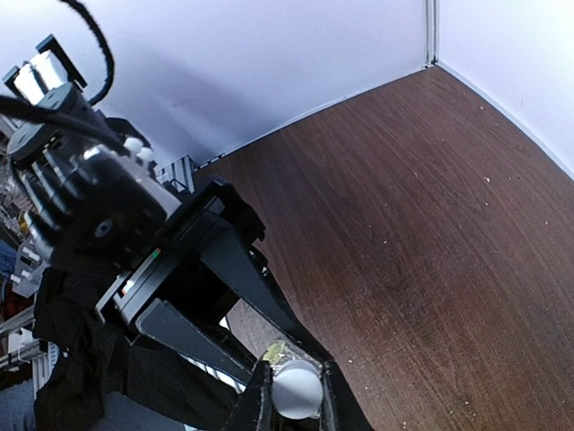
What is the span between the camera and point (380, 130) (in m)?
0.61

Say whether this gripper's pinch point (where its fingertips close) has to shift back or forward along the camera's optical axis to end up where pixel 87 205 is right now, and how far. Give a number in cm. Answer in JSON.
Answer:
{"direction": "back", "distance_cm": 2.5}

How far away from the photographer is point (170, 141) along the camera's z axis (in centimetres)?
66.8

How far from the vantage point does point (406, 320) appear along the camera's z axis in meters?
0.40

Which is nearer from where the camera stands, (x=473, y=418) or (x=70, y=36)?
(x=473, y=418)

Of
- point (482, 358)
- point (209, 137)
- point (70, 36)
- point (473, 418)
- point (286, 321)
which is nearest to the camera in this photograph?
point (286, 321)

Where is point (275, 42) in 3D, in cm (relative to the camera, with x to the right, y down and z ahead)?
(-3.3, -36.5, 58.2)

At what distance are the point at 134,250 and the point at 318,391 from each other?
0.08 metres

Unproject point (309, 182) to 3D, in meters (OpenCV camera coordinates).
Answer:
(0.036, -0.059, 0.581)

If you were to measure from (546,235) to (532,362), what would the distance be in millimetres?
217

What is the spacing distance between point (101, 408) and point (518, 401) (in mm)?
700

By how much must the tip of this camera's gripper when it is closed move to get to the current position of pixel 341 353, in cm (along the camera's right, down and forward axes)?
(7.0, 14.6, 31.0)

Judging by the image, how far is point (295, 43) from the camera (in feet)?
1.96

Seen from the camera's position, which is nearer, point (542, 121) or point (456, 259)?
point (456, 259)

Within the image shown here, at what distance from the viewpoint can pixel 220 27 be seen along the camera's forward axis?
51.5 cm

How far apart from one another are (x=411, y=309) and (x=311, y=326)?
15.0cm

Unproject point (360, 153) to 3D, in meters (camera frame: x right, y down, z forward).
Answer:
(0.137, -0.120, 0.589)

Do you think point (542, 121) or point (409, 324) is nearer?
point (409, 324)

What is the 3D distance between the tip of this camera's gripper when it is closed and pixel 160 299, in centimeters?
7.0

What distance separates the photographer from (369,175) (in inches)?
21.87

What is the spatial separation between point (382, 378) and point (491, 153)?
46.4 cm

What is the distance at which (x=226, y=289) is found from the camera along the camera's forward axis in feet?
0.54

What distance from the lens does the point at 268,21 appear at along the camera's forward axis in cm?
54.1

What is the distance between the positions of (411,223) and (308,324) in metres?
0.23

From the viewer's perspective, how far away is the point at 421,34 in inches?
26.53

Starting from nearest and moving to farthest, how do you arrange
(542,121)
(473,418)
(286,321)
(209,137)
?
(286,321), (473,418), (542,121), (209,137)

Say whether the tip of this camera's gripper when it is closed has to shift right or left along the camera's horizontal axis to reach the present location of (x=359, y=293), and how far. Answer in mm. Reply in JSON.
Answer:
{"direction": "right", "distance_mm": 101}
